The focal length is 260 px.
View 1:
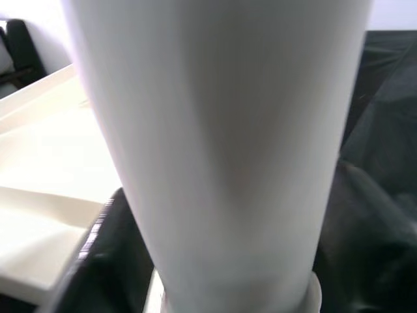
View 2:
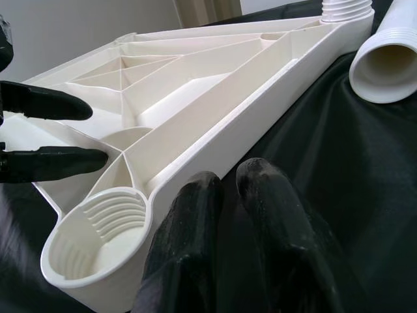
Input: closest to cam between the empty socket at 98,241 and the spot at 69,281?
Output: the spot at 69,281
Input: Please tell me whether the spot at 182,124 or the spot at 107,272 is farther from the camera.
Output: the spot at 182,124
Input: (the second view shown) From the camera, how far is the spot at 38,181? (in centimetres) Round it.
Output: 16cm
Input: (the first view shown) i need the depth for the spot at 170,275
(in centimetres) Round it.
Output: 6cm
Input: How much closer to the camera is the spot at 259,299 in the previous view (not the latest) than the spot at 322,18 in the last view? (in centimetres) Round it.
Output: 21cm
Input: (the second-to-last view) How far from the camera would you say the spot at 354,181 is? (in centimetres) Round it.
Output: 7cm
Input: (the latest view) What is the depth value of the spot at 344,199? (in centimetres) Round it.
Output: 14cm
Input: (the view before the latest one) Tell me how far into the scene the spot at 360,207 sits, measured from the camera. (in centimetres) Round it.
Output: 6cm
